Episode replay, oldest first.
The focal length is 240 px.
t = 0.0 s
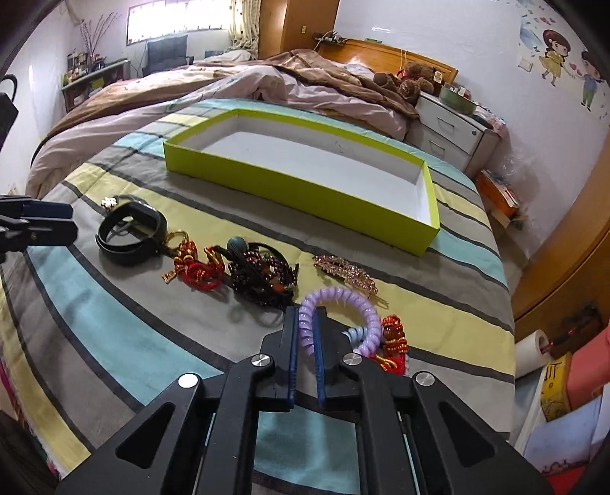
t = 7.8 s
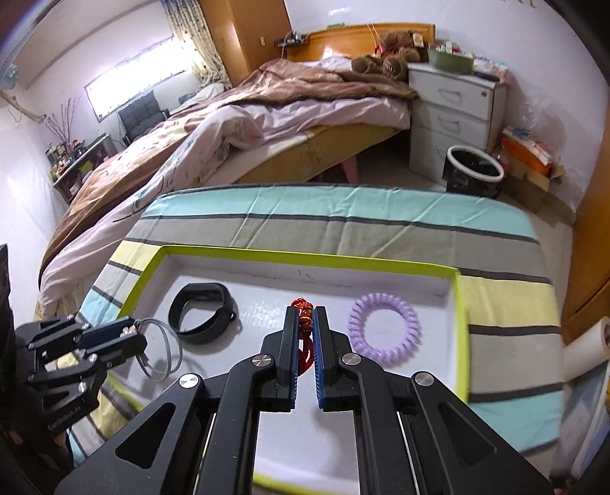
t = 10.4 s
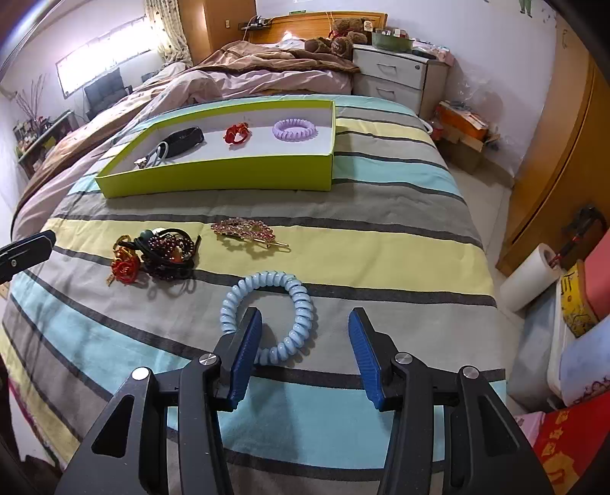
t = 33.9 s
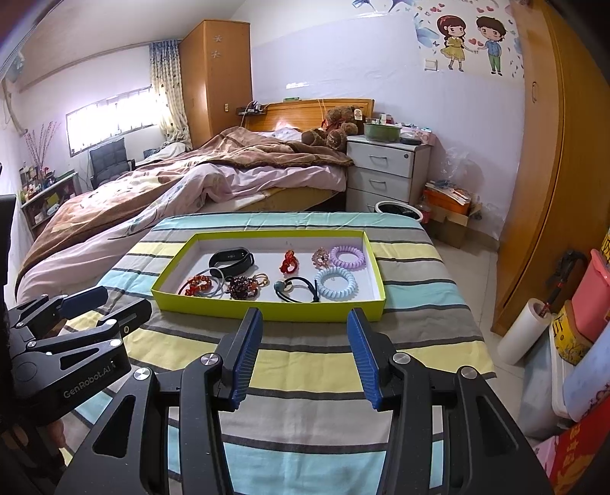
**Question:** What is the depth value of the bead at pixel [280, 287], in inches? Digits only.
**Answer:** 11.0

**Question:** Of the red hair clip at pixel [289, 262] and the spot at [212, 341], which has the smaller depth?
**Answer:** spot at [212, 341]

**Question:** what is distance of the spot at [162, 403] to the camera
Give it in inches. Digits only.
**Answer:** 2.4

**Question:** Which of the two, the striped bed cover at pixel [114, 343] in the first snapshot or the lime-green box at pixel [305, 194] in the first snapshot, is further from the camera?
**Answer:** lime-green box

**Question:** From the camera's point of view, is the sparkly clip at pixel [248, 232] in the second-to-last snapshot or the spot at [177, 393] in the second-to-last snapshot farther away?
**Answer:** sparkly clip at pixel [248, 232] in the second-to-last snapshot

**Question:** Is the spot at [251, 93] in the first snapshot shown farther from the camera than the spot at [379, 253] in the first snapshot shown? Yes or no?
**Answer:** Yes.

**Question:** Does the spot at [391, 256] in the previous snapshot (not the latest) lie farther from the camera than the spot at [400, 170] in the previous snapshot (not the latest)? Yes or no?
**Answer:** No.

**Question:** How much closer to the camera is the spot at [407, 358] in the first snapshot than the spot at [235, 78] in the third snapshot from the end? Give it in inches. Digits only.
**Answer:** 69.0

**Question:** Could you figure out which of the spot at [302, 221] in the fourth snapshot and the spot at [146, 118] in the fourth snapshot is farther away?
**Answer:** spot at [146, 118] in the fourth snapshot

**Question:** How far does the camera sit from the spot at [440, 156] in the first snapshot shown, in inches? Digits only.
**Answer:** 38.2

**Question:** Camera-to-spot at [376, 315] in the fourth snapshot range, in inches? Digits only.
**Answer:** 9.4

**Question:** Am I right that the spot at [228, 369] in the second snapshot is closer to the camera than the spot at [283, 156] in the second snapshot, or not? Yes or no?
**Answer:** Yes.

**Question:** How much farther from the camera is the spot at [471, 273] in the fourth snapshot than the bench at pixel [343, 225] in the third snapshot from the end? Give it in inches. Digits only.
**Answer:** 32.6

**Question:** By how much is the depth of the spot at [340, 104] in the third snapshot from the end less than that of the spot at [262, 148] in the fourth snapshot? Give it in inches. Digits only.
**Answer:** 23.4

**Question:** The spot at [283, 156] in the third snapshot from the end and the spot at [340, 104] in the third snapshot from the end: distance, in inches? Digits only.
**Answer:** 11.9

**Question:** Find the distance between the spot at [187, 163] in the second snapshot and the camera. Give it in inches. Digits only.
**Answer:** 21.1

